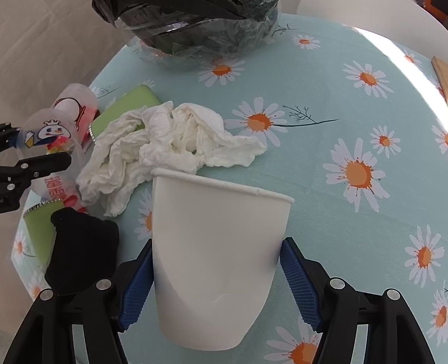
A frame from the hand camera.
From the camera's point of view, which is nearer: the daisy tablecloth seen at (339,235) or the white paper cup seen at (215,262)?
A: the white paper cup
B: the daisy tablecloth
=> A
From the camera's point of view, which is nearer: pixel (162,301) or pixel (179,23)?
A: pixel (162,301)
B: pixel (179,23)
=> A
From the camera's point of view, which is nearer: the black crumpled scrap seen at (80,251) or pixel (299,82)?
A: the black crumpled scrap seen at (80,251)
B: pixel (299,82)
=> A
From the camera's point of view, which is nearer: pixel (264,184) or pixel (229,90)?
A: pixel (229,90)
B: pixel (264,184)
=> B
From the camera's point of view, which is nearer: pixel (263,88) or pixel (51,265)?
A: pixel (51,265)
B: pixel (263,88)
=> A
